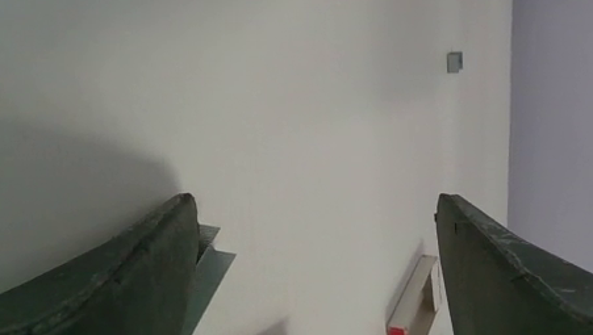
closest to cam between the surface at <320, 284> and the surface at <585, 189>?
The surface at <320, 284>
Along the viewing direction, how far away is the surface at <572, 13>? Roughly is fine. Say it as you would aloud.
Six hundred twenty-four millimetres
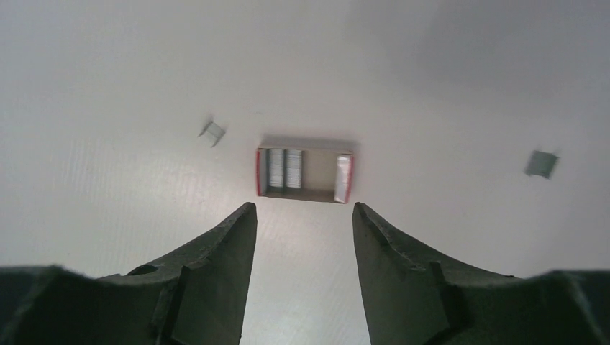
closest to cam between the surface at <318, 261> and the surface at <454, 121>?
The surface at <454, 121>
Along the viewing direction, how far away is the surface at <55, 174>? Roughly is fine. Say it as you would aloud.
Two hundred fifty-three millimetres
